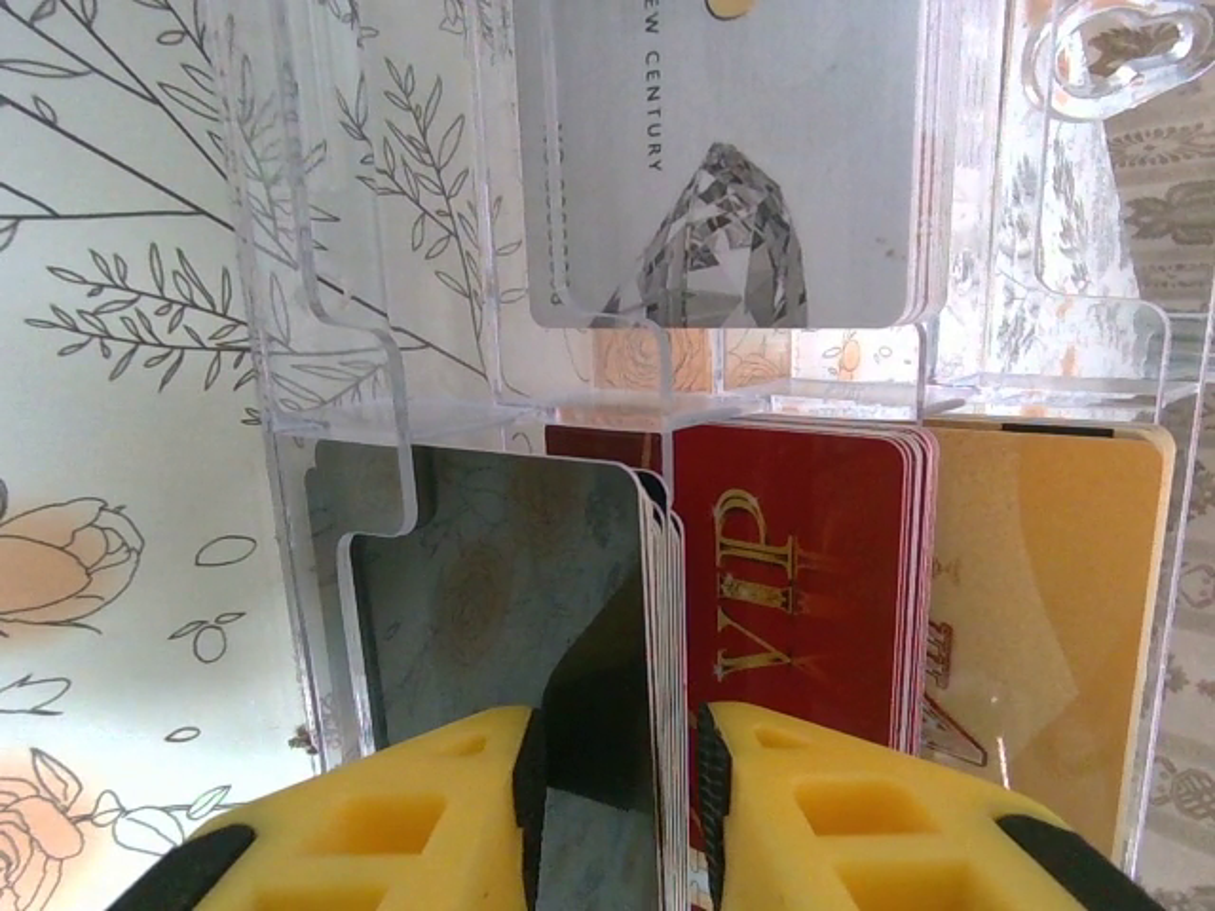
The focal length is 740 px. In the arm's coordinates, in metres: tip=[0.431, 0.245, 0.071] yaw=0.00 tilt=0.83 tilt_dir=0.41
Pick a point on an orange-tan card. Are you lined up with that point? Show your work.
Orange-tan card: pixel (1043, 608)
Spot straight below the gripper: (622, 737)
Gap right in the picture ≈ 0.038 m
Gap up in the picture ≈ 0.016 m
Picture right, in the arm's axes = (cos(yaw), sin(yaw)) = (cos(0.00), sin(0.00)) = (1.000, 0.000)
Picture up, in the arm's axes = (-sin(yaw), cos(yaw)) = (0.000, 1.000)
Move = gap right × picture right + gap up × picture up = 0.038 × (1.000, 0.000) + 0.016 × (0.000, 1.000) = (0.038, 0.016) m
New position = tip + move = (0.431, 0.245) + (0.038, 0.016) = (0.469, 0.261) m
Length of the move = √(0.038² + 0.016²) = 0.041 m
Lined up (within 0.02 m)? 0.041 ≥ 0.02, so no
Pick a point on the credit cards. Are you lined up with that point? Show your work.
Credit cards: pixel (836, 627)
Spot straight below the gripper: (622, 737)
Gap right in the picture ≈ 0.017 m
Gap up in the picture ≈ 0.015 m
Picture right, in the arm's axes = (cos(yaw), sin(yaw)) = (cos(0.00), sin(0.00)) = (1.000, 0.000)
Picture up, in the arm's axes = (-sin(yaw), cos(yaw)) = (0.000, 1.000)
Move = gap right × picture right + gap up × picture up = 0.017 × (1.000, 0.000) + 0.015 × (0.000, 1.000) = (0.017, 0.015) m
New position = tip + move = (0.431, 0.245) + (0.017, 0.015) = (0.448, 0.260) m
Length of the move = √(0.017² + 0.015²) = 0.023 m
Lined up (within 0.02 m)? 0.023 ≥ 0.02, so no
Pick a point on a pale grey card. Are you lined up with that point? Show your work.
Pale grey card: pixel (741, 171)
Spot straight below the gripper: (622, 737)
Gap right in the picture ≈ 0.011 m
Gap up in the picture ≈ 0.068 m
Picture right, in the arm's axes = (cos(yaw), sin(yaw)) = (cos(0.00), sin(0.00)) = (1.000, 0.000)
Picture up, in the arm's axes = (-sin(yaw), cos(yaw)) = (0.000, 1.000)
Move = gap right × picture right + gap up × picture up = 0.011 × (1.000, 0.000) + 0.068 × (0.000, 1.000) = (0.011, 0.068) m
New position = tip + move = (0.431, 0.245) + (0.011, 0.068) = (0.442, 0.313) m
Length of the move = √(0.011² + 0.068²) = 0.069 m
Lined up (within 0.02 m)? 0.069 ≥ 0.02, so no
